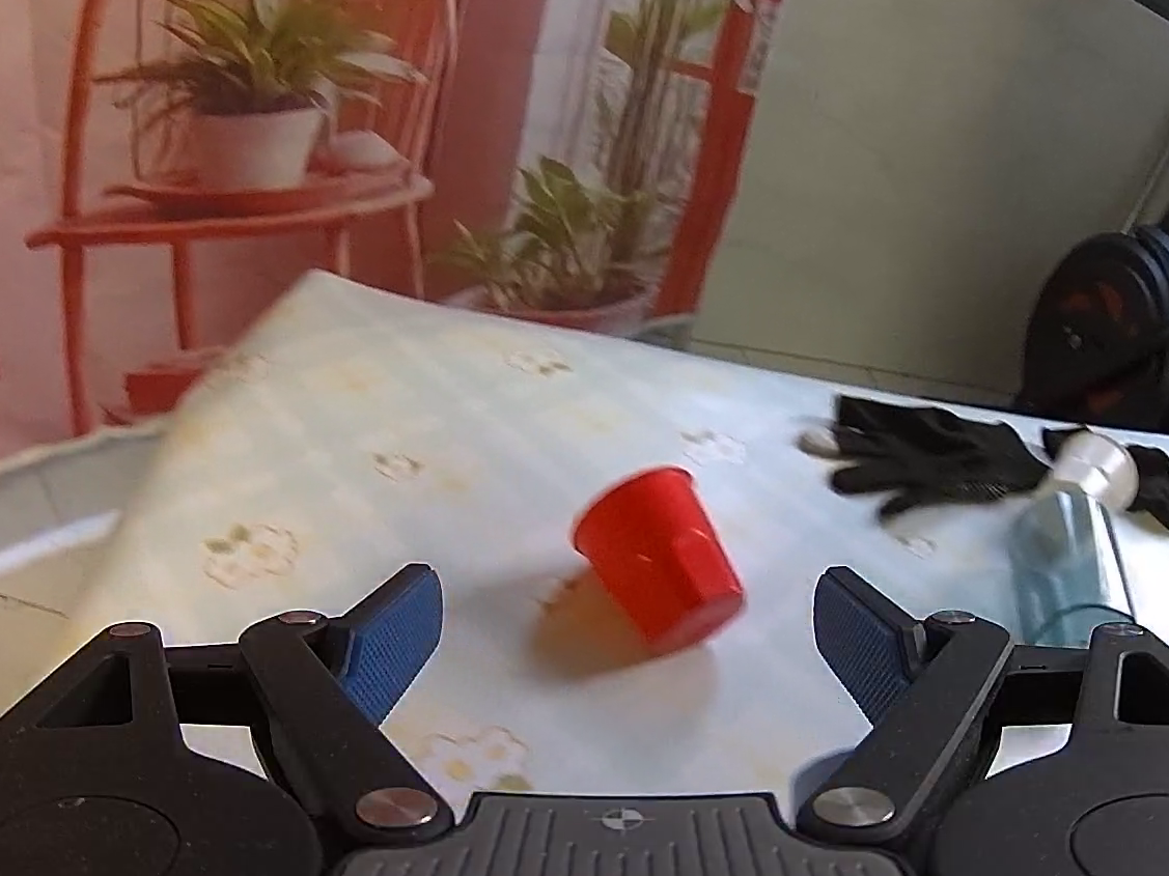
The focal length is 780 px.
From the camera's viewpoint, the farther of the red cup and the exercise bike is the exercise bike.
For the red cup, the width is 0.054 metres.
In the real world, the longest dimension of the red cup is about 0.079 metres.
